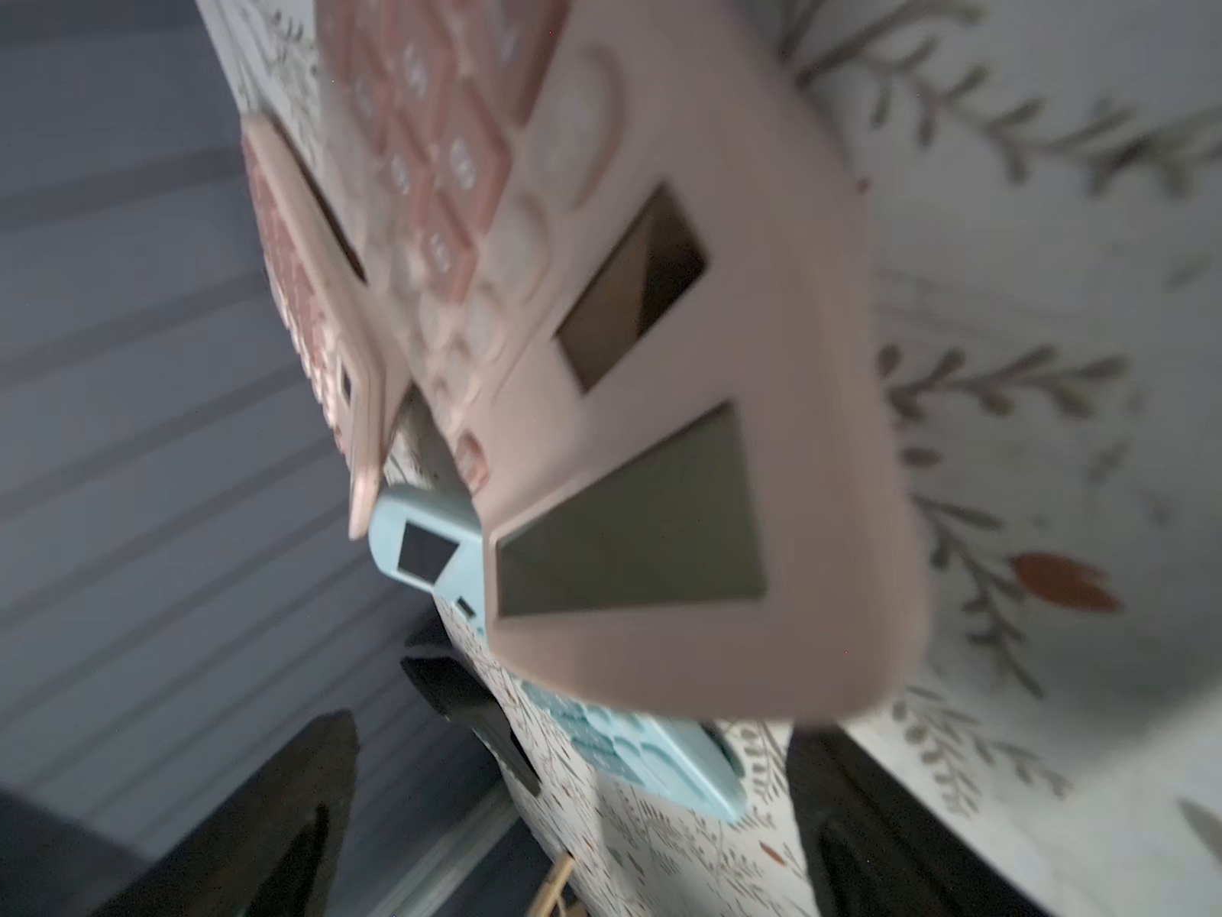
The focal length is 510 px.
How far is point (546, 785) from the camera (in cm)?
46.2
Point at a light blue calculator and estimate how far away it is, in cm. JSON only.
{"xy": [657, 753], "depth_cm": 16.0}
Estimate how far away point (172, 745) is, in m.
0.375
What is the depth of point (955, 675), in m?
0.086
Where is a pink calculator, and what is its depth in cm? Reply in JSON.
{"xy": [357, 371], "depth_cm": 17.9}
